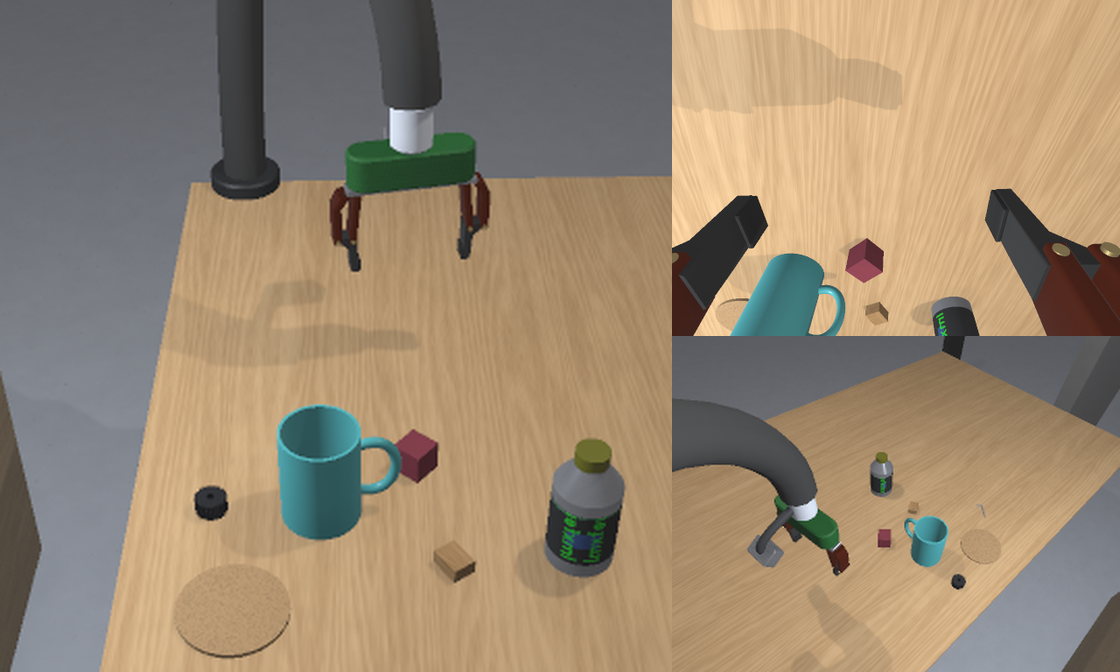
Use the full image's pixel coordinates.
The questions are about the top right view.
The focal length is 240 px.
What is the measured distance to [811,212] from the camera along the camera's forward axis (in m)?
0.27

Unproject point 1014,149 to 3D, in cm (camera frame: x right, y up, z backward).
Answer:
(11.6, 1.8, -23.4)

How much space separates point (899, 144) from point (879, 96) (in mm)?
49

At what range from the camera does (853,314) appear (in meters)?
0.37

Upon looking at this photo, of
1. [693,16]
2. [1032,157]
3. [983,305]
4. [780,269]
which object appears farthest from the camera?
[983,305]

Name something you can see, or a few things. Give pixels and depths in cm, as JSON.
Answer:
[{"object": "block", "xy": [876, 313], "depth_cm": 34.7}, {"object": "mug", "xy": [787, 299], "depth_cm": 25.5}, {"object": "cube", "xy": [865, 261], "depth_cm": 26.6}]

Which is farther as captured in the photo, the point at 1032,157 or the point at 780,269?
the point at 780,269

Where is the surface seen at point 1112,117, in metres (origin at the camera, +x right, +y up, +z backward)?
(0.200, 0.046, -0.220)

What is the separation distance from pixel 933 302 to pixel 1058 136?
0.28m

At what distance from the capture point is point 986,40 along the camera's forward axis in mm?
187

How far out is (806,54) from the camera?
0.624 ft

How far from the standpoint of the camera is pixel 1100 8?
0.583 ft

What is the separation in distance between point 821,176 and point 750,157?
71 millimetres

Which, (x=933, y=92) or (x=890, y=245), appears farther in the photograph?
(x=890, y=245)

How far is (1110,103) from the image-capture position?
213 mm

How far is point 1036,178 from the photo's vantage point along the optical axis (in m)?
0.25

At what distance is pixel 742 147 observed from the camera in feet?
0.75

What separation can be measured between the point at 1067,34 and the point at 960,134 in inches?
4.34
